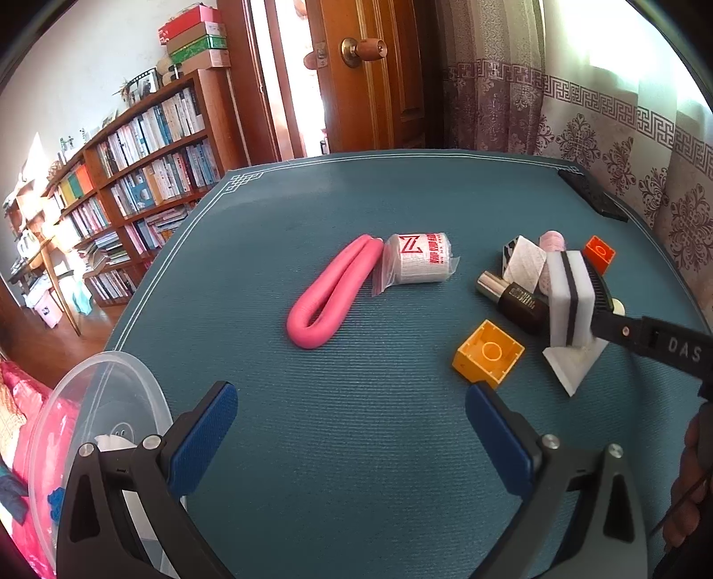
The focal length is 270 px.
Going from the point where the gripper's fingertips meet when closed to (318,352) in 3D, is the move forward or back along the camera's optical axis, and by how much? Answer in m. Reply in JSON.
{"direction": "forward", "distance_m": 0.049}

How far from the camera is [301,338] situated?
6.83 inches

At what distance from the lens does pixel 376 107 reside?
1.680 ft

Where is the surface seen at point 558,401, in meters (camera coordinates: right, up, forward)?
(0.132, -0.061, 0.129)

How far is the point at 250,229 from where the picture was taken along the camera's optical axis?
30.5 centimetres

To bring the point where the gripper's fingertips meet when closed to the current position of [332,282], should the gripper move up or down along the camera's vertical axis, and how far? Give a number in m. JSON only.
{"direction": "up", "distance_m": 0.051}

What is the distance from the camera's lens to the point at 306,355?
0.179 m

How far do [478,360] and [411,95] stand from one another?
2.641ft

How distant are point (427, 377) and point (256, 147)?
122.8 centimetres

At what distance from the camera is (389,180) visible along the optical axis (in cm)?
35.1

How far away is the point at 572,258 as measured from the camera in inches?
5.47

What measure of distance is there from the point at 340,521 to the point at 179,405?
134 millimetres

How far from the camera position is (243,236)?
29.6cm

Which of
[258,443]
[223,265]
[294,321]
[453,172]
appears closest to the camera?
[258,443]

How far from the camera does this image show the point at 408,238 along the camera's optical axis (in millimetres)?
191

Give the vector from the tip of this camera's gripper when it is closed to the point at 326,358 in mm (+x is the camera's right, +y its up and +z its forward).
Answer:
(-16, 0, 46)

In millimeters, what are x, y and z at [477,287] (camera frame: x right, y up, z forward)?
(97, 14, 194)

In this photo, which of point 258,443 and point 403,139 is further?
point 403,139

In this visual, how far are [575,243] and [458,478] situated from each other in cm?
27.9

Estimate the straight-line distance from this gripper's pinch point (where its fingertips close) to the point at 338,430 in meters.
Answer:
0.038

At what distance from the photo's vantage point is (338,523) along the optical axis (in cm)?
10.5

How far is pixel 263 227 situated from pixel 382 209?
14.1cm

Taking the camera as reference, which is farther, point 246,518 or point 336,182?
point 336,182

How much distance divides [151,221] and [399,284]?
1.440 m

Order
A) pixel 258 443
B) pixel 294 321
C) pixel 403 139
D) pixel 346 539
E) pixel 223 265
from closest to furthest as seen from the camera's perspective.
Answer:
pixel 346 539
pixel 258 443
pixel 294 321
pixel 223 265
pixel 403 139

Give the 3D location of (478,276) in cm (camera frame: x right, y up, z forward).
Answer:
(10.6, 2.4, 21.0)

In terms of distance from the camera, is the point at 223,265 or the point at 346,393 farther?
the point at 223,265
